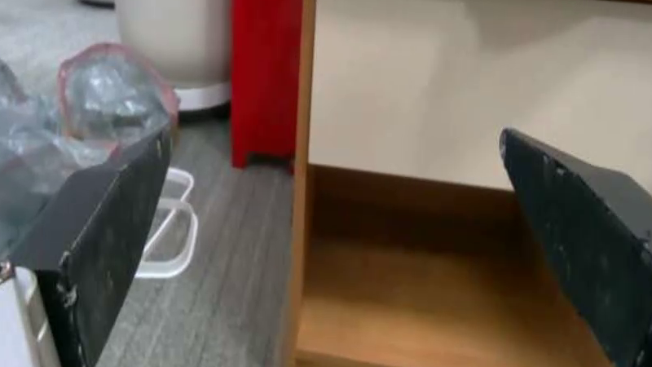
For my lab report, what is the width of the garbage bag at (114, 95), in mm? around 261 millimeters
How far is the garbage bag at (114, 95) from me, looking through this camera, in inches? around 34.6 inches
